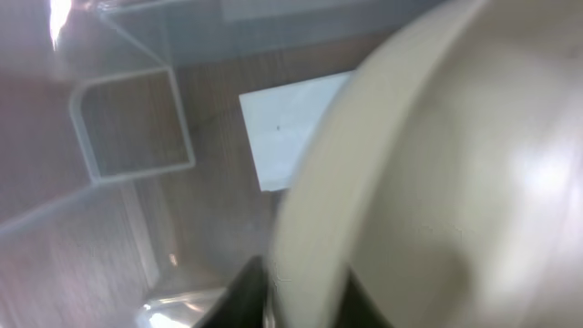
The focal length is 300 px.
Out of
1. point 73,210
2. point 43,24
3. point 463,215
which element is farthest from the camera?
point 73,210

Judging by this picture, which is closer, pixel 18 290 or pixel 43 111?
pixel 43 111

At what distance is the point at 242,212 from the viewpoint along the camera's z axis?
8.96 inches

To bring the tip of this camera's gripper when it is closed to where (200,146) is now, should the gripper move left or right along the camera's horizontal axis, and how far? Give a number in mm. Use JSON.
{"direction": "left", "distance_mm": 65}

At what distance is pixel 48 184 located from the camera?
0.719ft

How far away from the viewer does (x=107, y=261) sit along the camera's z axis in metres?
0.231

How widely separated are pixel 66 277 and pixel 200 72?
0.194 meters

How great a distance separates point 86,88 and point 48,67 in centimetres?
2.9

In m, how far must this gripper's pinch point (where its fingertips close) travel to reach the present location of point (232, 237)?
0.145

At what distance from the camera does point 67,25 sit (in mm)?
202

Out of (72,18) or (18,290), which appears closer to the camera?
(72,18)

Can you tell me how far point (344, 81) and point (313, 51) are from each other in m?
0.031

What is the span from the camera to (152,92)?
0.692ft

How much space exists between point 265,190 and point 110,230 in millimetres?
124

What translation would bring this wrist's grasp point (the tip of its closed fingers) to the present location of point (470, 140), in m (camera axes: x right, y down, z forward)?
(0.074, -0.044, 0.025)

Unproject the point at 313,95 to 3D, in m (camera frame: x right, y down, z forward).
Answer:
(0.018, -0.049, 0.214)

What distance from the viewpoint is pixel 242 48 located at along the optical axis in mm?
208

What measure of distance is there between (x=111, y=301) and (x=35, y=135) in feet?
0.460

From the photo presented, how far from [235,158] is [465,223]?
0.499 feet

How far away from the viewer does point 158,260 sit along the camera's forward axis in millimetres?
232

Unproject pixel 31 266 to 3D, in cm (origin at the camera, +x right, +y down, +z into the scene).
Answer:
(-20.2, 8.1, 22.9)

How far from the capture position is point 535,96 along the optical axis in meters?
0.117

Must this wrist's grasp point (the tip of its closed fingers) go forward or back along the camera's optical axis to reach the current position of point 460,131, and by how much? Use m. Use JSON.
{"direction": "forward", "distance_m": 0.024}

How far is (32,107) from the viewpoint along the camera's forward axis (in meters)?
0.210

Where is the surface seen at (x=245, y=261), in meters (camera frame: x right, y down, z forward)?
(-0.034, 0.079, 0.234)

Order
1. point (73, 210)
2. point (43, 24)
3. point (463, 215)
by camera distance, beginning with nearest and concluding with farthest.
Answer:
point (463, 215) < point (43, 24) < point (73, 210)
